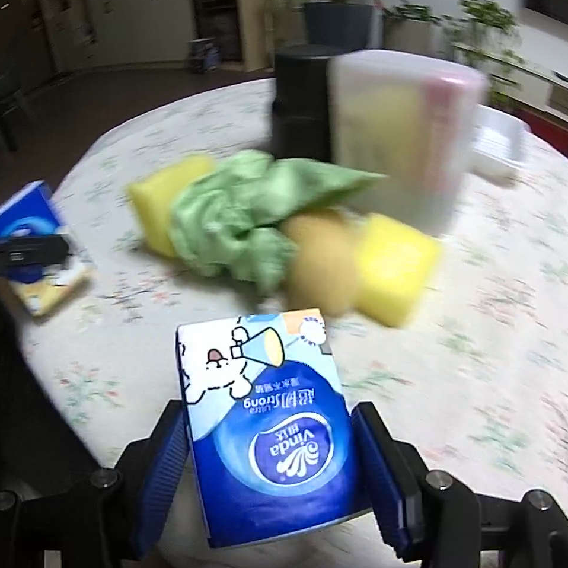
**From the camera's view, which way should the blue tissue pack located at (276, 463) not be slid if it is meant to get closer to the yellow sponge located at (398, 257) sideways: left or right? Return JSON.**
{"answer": "left"}

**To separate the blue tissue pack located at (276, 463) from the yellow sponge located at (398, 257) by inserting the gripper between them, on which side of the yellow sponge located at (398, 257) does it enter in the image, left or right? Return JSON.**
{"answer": "left"}

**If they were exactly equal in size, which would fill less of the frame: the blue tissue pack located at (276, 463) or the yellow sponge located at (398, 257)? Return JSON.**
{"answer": "the yellow sponge"}

